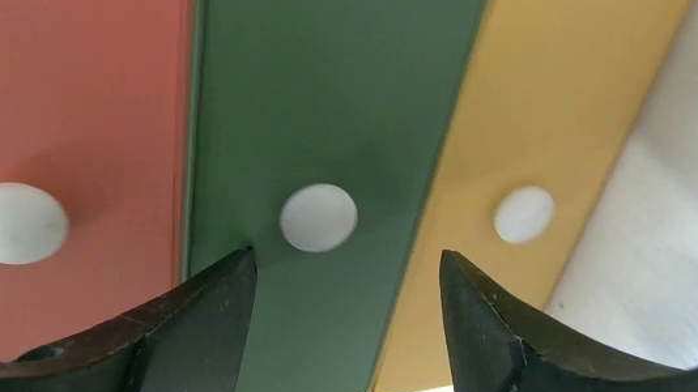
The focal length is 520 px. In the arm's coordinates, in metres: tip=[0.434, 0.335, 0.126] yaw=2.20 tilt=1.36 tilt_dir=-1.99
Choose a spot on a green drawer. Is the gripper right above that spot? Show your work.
Green drawer: at (328, 121)
Spot straight below the gripper: (345, 260)
Offset right in the picture ≈ 0.017 m, ignoring height (the point only appears left of the landing spot because of the viewpoint)
Offset up in the picture ≈ 0.036 m
Picture right, in the arm's axes = (cos(yaw), sin(yaw)) = (cos(2.20), sin(2.20)) = (-0.589, 0.808)
Picture up, in the arm's axes = (-sin(yaw), cos(yaw)) = (-0.808, -0.589)
Move = offset right · picture right + offset up · picture up = 0.017 · (-0.589, 0.808) + 0.036 · (-0.808, -0.589) = (-0.039, -0.007) m
Goal = tip + move = (0.434, 0.335) + (-0.039, -0.007) = (0.395, 0.328) m
Length of the move = √((-0.039)² + (-0.007)²) = 0.040 m
Lined up (within 0.02 m)? 0.040 ≥ 0.02, so no
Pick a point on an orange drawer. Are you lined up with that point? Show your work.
Orange drawer: at (54, 81)
Spot straight below the gripper: (345, 260)
Offset right in the picture ≈ 0.021 m, ignoring height (the point only appears left of the landing spot because of the viewpoint)
Offset up in the picture ≈ 0.037 m
Picture right, in the arm's axes = (cos(yaw), sin(yaw)) = (cos(2.20), sin(2.20)) = (-0.589, 0.808)
Picture up, in the arm's axes = (-sin(yaw), cos(yaw)) = (-0.808, -0.589)
Move = offset right · picture right + offset up · picture up = 0.021 · (-0.589, 0.808) + 0.037 · (-0.808, -0.589) = (-0.042, -0.005) m
Goal = tip + move = (0.434, 0.335) + (-0.042, -0.005) = (0.392, 0.330) m
Length of the move = √((-0.042)² + (-0.005)²) = 0.042 m
Lined up (within 0.02 m)? 0.042 ≥ 0.02, so no
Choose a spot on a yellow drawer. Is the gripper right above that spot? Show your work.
Yellow drawer: at (564, 107)
Spot straight below the gripper: (345, 260)
Offset right in the picture ≈ 0.023 m
Offset up in the picture ≈ 0.048 m
Picture right, in the arm's axes = (cos(yaw), sin(yaw)) = (cos(2.20), sin(2.20)) = (-0.589, 0.808)
Picture up, in the arm's axes = (-sin(yaw), cos(yaw)) = (-0.808, -0.589)
Move = offset right · picture right + offset up · picture up = 0.023 · (-0.589, 0.808) + 0.048 · (-0.808, -0.589) = (-0.052, -0.010) m
Goal = tip + move = (0.434, 0.335) + (-0.052, -0.010) = (0.382, 0.325) m
Length of the move = √((-0.052)² + (-0.010)²) = 0.053 m
Lined up (within 0.02 m)? 0.053 ≥ 0.02, so no
